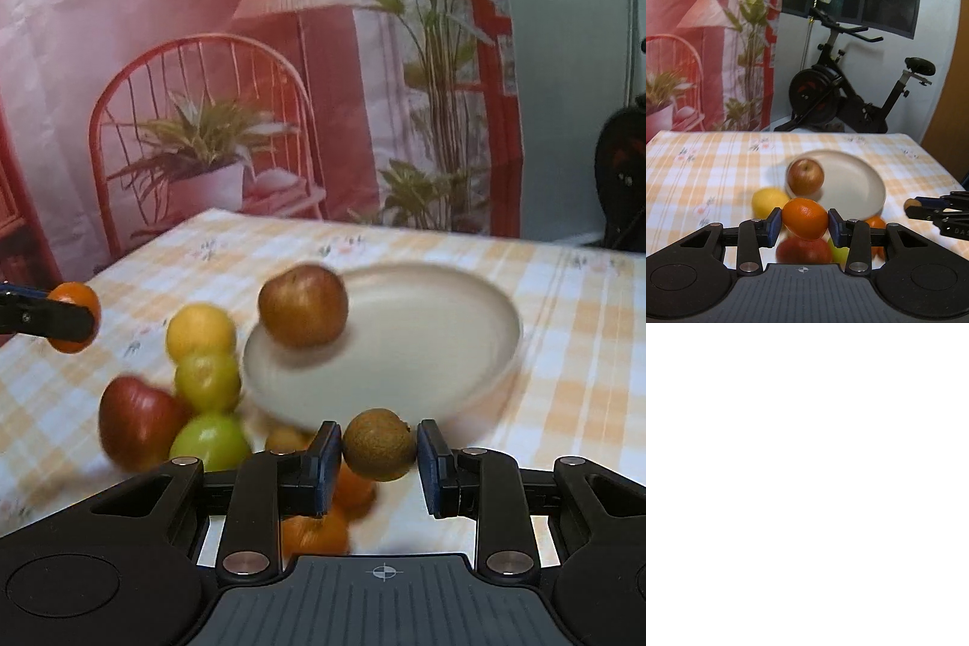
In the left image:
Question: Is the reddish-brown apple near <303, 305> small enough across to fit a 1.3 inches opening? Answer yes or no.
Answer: no

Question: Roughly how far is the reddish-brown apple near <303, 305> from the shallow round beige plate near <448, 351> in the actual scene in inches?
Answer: 4.2 inches

